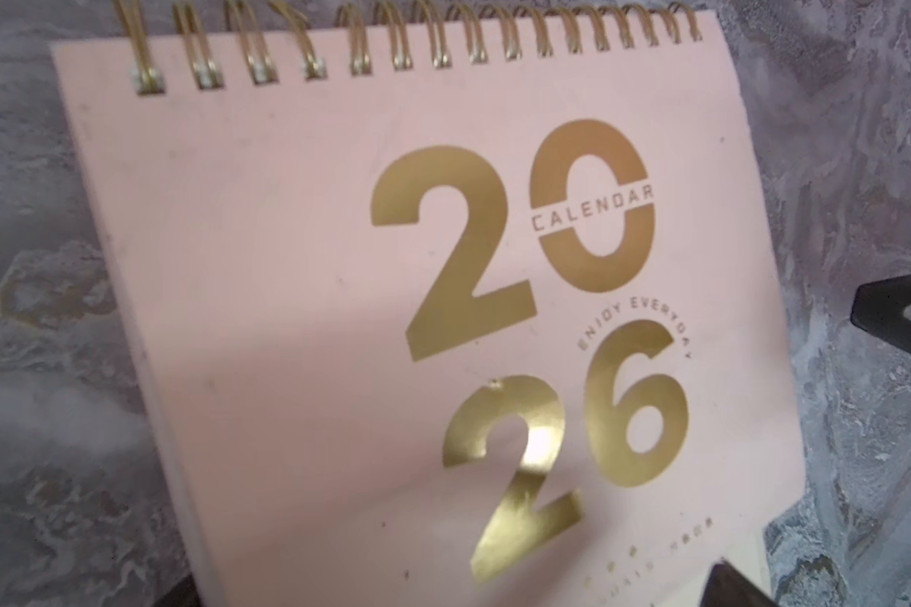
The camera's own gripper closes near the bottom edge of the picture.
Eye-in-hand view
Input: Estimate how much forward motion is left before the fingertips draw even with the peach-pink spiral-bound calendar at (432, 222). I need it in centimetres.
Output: 2.7 cm
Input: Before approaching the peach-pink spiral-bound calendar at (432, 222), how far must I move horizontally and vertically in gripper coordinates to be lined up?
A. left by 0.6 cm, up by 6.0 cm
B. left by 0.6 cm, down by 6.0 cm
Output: A. left by 0.6 cm, up by 6.0 cm
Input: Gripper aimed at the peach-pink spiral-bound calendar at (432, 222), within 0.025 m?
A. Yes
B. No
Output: B. No
